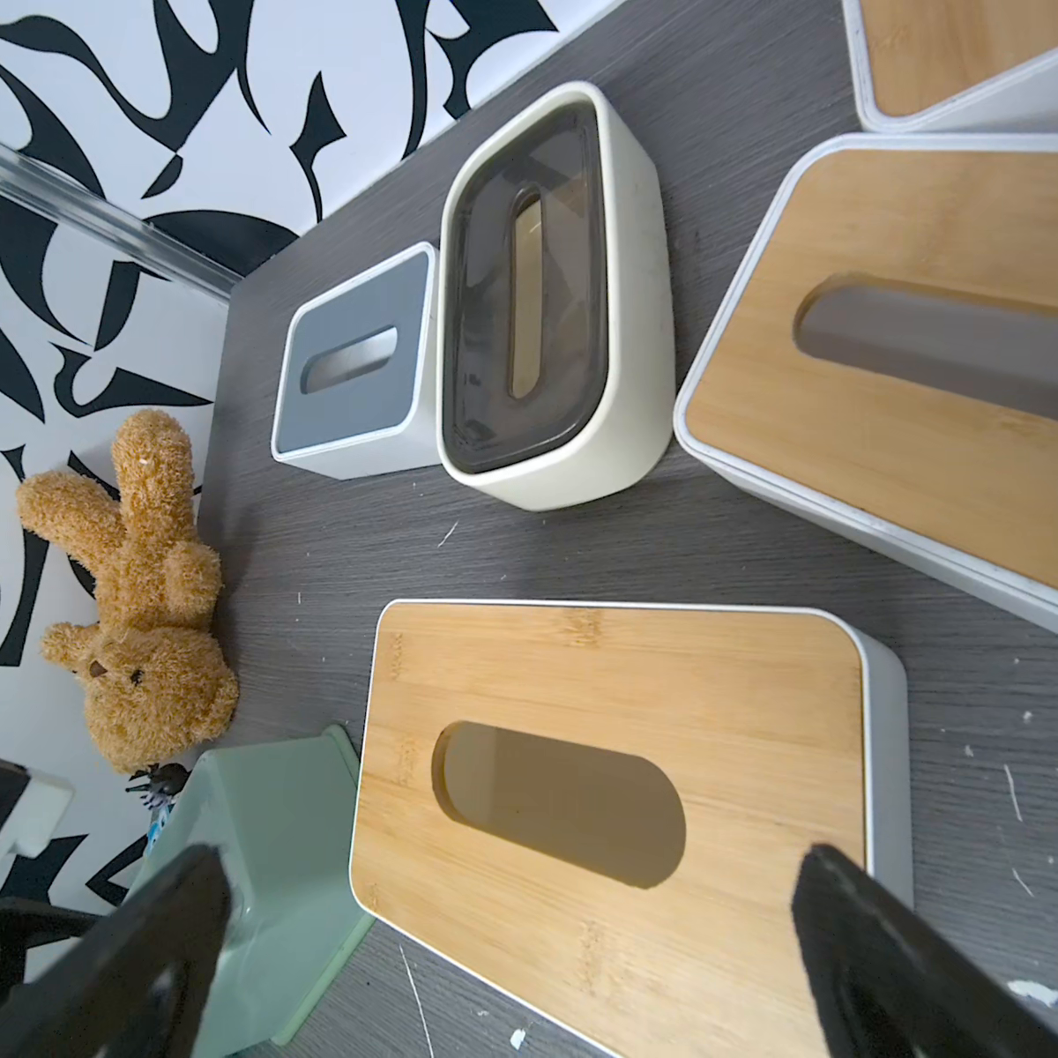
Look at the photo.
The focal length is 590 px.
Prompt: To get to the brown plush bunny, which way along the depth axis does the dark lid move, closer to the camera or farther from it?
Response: farther

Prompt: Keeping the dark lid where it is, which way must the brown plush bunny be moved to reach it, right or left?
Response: right

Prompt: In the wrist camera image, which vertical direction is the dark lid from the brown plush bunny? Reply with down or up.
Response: up

